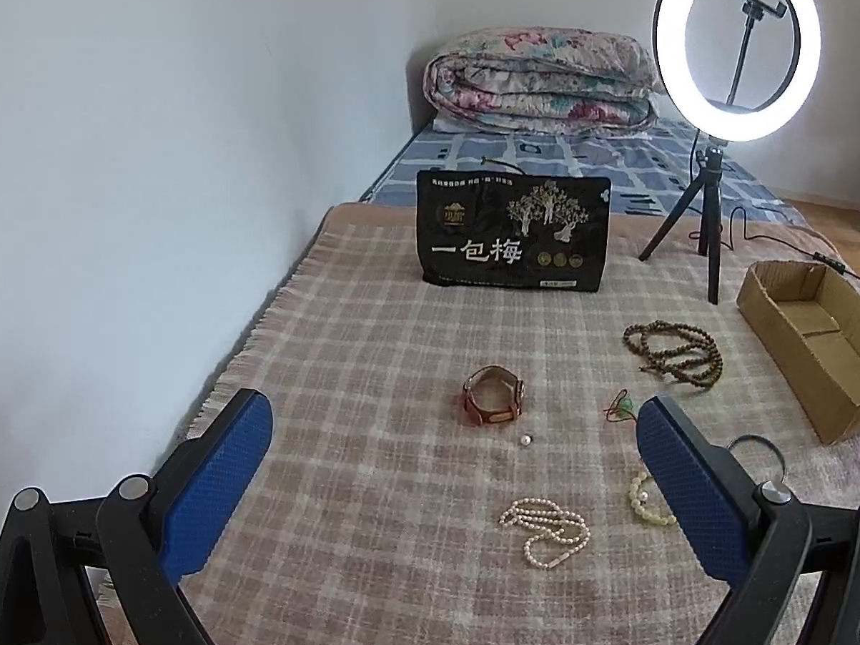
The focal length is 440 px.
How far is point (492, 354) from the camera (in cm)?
46.2
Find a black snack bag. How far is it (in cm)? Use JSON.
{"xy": [485, 227], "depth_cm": 54.5}
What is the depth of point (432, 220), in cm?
54.7
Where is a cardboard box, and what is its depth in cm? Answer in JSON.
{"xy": [803, 304], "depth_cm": 48.2}
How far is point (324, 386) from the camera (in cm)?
42.2
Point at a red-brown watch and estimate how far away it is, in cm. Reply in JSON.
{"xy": [490, 372], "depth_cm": 42.4}
